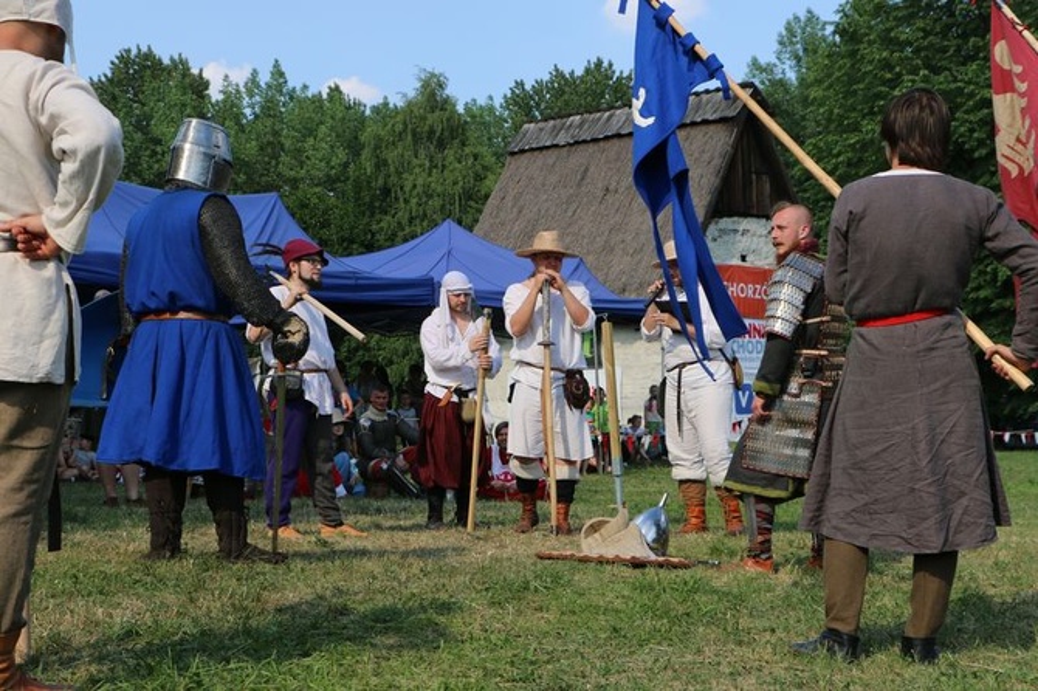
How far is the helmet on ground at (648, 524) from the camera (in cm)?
689.1
